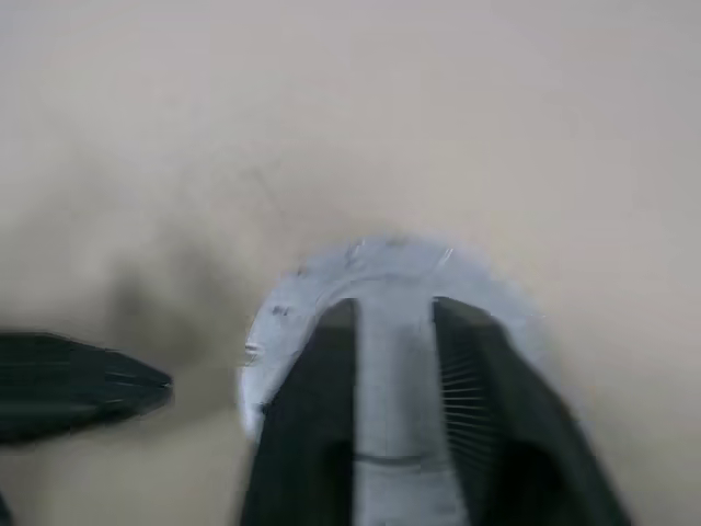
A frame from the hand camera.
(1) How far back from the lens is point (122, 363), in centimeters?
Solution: 13.3 cm.
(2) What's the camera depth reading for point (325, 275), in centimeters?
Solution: 12.8 cm.
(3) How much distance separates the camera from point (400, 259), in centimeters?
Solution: 12.6 cm.
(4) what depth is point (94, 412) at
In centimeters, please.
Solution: 11.9 cm.
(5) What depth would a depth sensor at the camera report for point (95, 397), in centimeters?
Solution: 12.0 cm.
